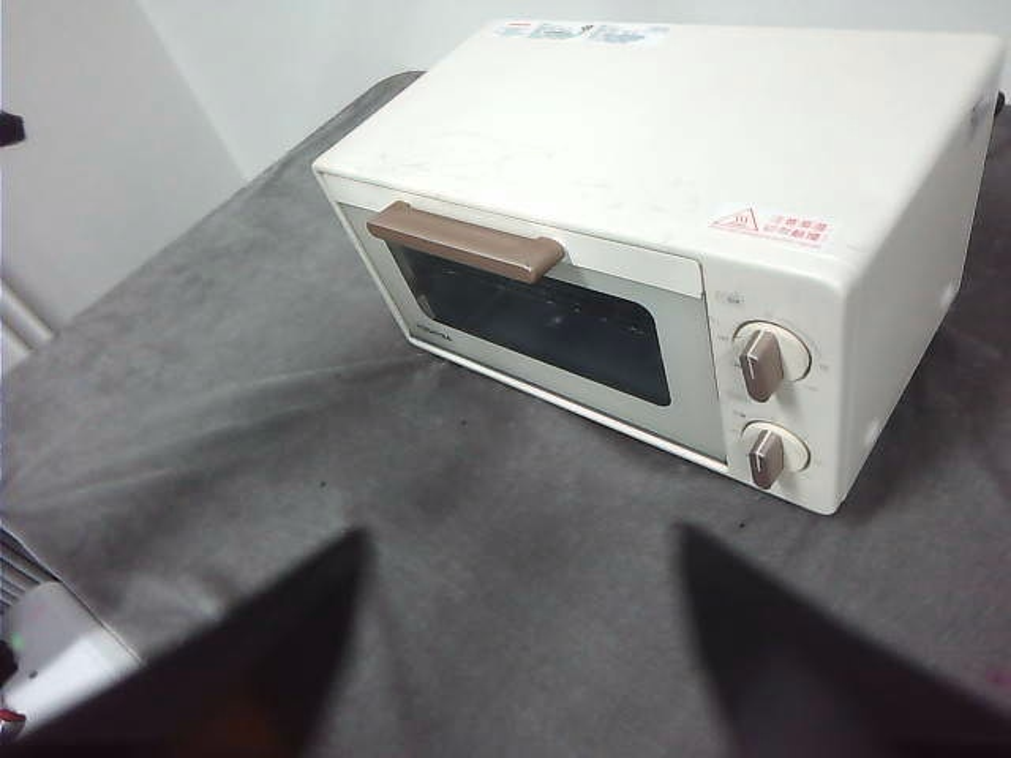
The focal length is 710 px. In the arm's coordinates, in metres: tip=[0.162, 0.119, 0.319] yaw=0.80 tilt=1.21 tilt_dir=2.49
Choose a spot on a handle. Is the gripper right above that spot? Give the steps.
Handle: at (503, 253)
Where the gripper would land: below the picture
Gap right in the picture: about -0.041 m
Gap up in the picture: about 0.257 m
Picture right, in the arm's axes = (cos(yaw), sin(yaw)) = (cos(0.80), sin(0.80)) = (0.697, 0.717)
Picture up, in the arm's axes = (-sin(yaw), cos(yaw)) = (-0.717, 0.697)
Move = gap right * picture right + gap up * picture up = -0.041 * (0.697, 0.717) + 0.257 * (-0.717, 0.697) = (-0.213, 0.150) m
Target = tip + move = (0.162, 0.119) + (-0.213, 0.150) = (-0.051, 0.269) m
Length of the move = sqrt((-0.213)^2 + 0.150^2) = 0.261 m
Lined up (within 0.02 m)? 0.261 >= 0.02, so no
